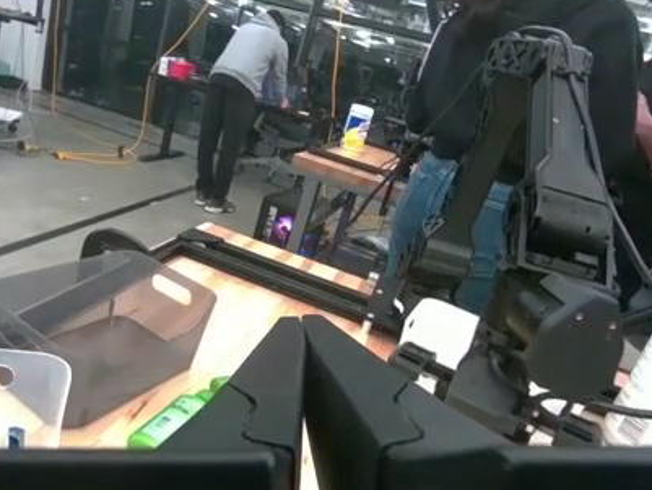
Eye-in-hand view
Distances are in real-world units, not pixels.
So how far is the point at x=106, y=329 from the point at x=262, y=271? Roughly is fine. roughly 306mm
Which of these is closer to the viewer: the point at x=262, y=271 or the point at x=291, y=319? The point at x=291, y=319, I think.
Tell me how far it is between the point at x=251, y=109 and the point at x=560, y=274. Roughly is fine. 3118mm or so.
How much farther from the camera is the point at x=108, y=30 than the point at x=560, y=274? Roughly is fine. It's 4047mm farther away.
